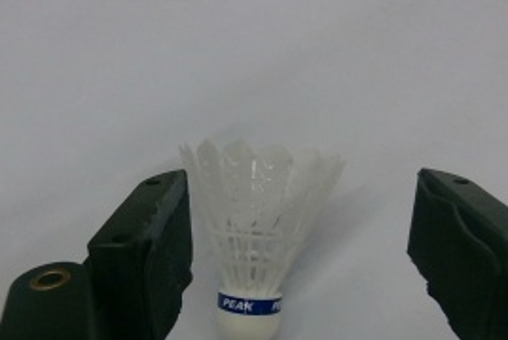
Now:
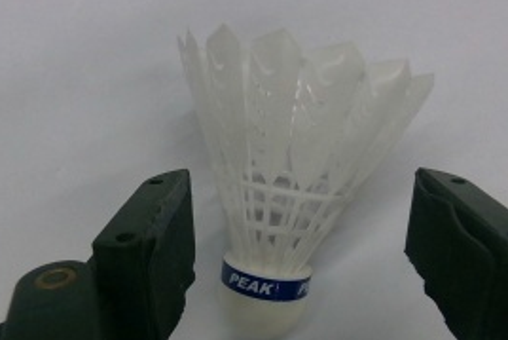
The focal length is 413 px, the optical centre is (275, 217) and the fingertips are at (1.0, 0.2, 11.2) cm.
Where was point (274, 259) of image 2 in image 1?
[253, 286]
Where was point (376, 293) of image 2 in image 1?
[337, 313]
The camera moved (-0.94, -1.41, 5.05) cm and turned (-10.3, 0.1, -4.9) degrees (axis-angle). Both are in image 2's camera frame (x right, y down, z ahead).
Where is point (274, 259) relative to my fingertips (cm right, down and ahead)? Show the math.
In image 1: (253, 286)
Lens distortion: small
With the camera's turn undone = (253, 286) rotated by (10.3, -0.1, 4.9) degrees = (250, 209)
Disparity in y = 209 - 259 = -50 px
Pixels from centre = 209 - 217 = -8 px
Depth = (focal length * move down - pixels from centre * move ahead) / disparity = (413 * (-1.41) - (-8) * 5.05) / (-50) = (-582.33 - (-40.4)) / (-50) = -541.93 / (-50) = 10.8 cm
Right of the camera = (x - centre x) * depth / focal length = (274 - 275) * 10.8 / 413 = 0.0 cm
Down from the camera = (y - centre y) * depth / focal length = (259 - 217) * 10.8 / 413 = 1.1 cm
Offset = (right, down, depth) - fingertips = (0.0, 1.1, 10.8) - (1.0, 0.2, 11.2) = (-1.0, 0.9, -0.4) cm
Between the fingers? yes
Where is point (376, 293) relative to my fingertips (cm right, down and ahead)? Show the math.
In image 1: (337, 313)
Lens distortion: small
With the camera's turn undone = (337, 313) rotated by (10.3, -0.1, 4.9) degrees = (330, 242)
Disparity in y = 242 - 293 = -51 px
Pixels from centre = 242 - 217 = 25 px
Depth = (focal length * move down - pixels from centre * move ahead) / disparity = (413 * (-1.41) - 25 * 5.05) / (-51) = (-582.33 - 126.25) / (-51) = -708.58 / (-51) = 13.9 cm
Right of the camera = (x - centre x) * depth / focal length = (376 - 275) * 13.9 / 413 = 3.4 cm
Down from the camera = (y - centre y) * depth / focal length = (293 - 217) * 13.9 / 413 = 2.6 cm
Offset = (right, down, depth) - fingertips = (3.4, 2.6, 13.9) - (1.0, 0.2, 11.2) = (2.4, 2.4, 2.7) cm
Between the fingers? no
